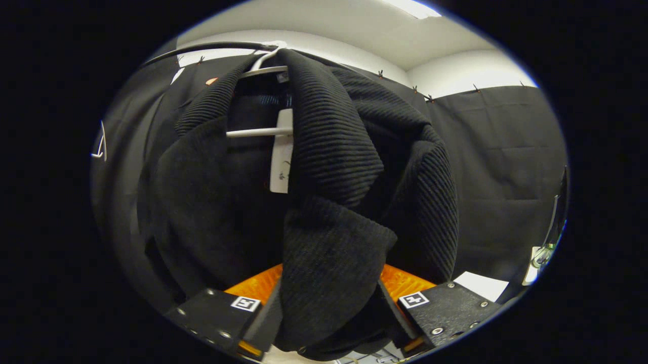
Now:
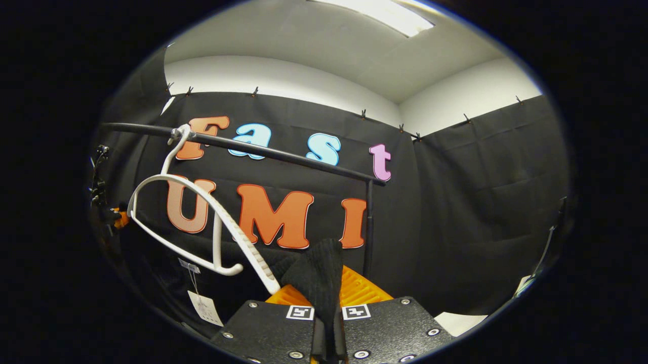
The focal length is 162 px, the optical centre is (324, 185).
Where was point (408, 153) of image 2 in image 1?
[423, 111]
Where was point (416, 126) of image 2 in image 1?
[427, 89]
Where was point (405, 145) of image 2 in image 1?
[420, 104]
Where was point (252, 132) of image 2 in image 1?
hidden
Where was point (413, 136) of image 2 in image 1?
[426, 97]
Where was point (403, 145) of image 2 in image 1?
[418, 104]
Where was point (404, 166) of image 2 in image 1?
hidden
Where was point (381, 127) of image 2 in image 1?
[397, 86]
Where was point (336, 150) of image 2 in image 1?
hidden
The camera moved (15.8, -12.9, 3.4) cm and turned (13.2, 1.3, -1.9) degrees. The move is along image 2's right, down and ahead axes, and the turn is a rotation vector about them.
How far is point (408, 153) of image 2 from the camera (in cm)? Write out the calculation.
Same point in image 1: (423, 111)
Lens distortion: too large to triangulate
Depth by eye ≈ 121.6 cm
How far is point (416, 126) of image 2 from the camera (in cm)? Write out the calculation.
Same point in image 1: (427, 89)
Lens distortion: too large to triangulate
Depth by eye ≈ 187.7 cm
